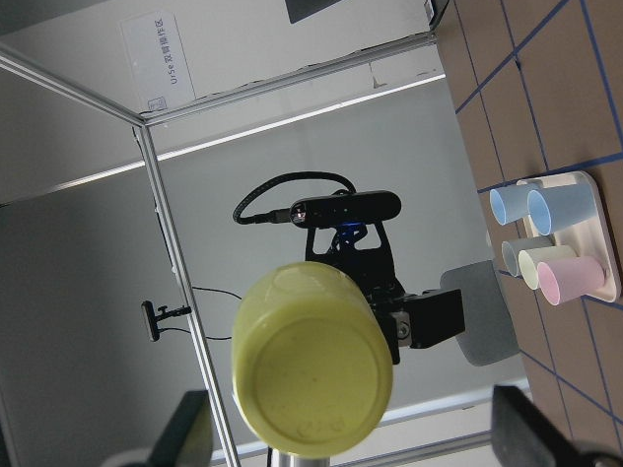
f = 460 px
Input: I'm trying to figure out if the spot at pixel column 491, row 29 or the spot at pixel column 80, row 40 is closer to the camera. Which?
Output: The spot at pixel column 491, row 29.
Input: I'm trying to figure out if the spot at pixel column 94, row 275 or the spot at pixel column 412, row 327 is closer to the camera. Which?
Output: The spot at pixel column 412, row 327.
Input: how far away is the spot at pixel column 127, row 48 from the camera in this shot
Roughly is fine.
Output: Around 2.7 m.
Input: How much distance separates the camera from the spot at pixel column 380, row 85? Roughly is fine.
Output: Around 2.6 m.
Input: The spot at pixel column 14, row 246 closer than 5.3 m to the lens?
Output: Yes.
